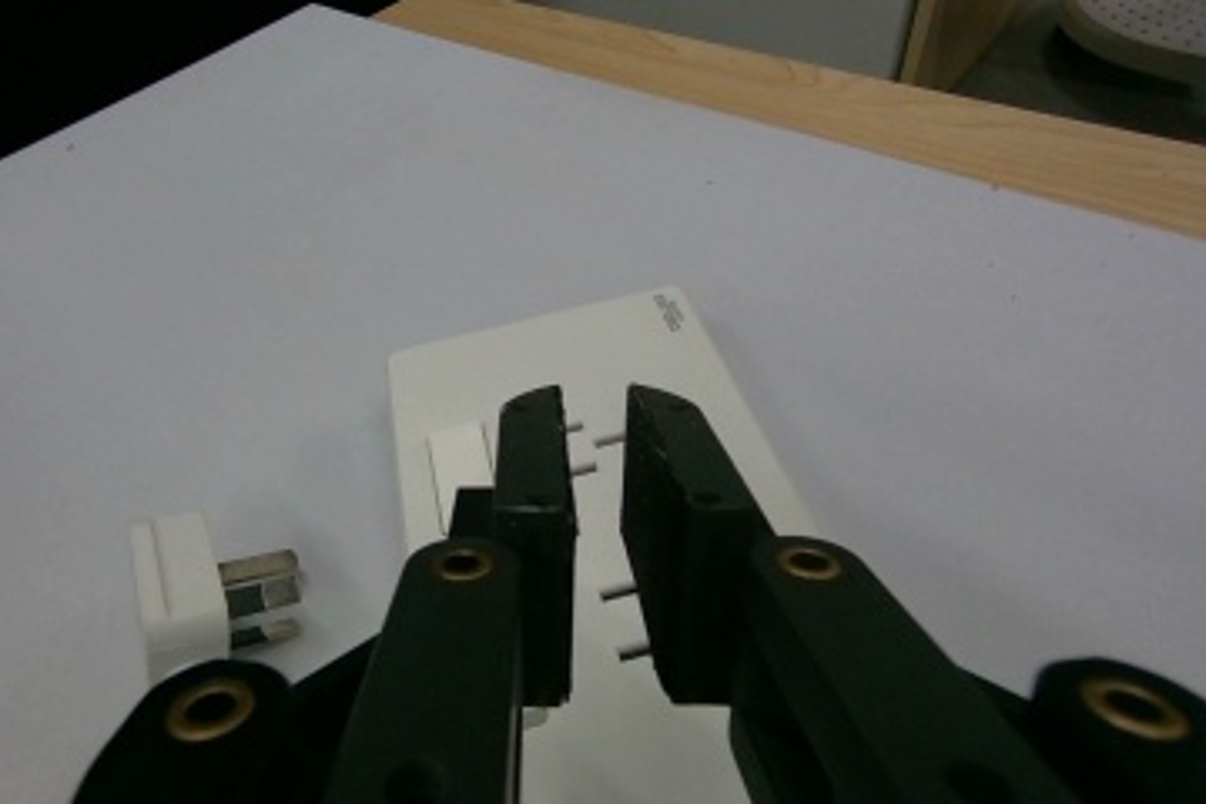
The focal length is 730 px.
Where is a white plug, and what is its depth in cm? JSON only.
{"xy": [199, 594], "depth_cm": 14.9}
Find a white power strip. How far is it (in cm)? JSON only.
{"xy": [624, 748], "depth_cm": 12.6}
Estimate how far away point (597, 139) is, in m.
0.305
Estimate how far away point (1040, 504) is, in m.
0.173
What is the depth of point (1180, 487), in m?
0.171
